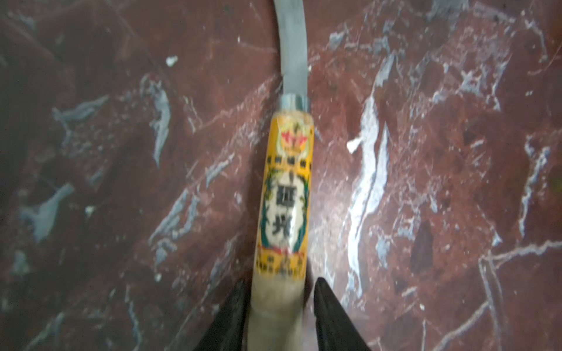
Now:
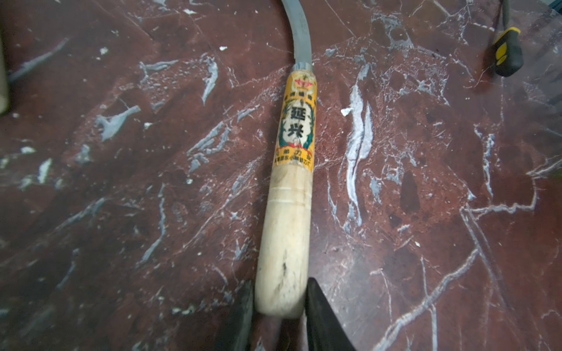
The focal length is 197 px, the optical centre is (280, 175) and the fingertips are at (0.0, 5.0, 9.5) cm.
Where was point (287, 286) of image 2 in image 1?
out of view
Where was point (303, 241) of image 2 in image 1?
out of view
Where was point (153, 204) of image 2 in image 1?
[121, 310]
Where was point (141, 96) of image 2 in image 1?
[69, 168]
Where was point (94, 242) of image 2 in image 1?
out of view
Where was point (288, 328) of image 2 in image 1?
out of view
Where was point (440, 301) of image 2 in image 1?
out of view
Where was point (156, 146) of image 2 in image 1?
[108, 238]
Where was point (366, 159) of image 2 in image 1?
[374, 213]
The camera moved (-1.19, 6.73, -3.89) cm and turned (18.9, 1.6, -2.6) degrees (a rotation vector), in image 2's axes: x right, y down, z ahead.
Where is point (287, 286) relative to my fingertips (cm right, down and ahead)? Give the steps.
In image 1: out of view, so can't triangulate
Depth by eye ≈ 8.3 cm
Right of the camera ≈ 0.3 cm
Down from the camera ≈ 4.4 cm
Offset = (right, down, depth) - fingertips = (0.3, 4.4, 8.3) - (0.0, 5.0, 9.5) = (0.3, -0.6, -1.2) cm
Between the fingers? maybe
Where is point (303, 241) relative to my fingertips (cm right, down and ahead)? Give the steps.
In image 1: out of view, so can't triangulate
Depth by eye ≈ 9.1 cm
Right of the camera ≈ 1.1 cm
Down from the camera ≈ 2.9 cm
Offset = (right, down, depth) - fingertips = (1.1, 2.9, 9.1) - (0.0, 5.0, 9.5) = (1.1, -2.1, -0.4) cm
Between the fingers? no
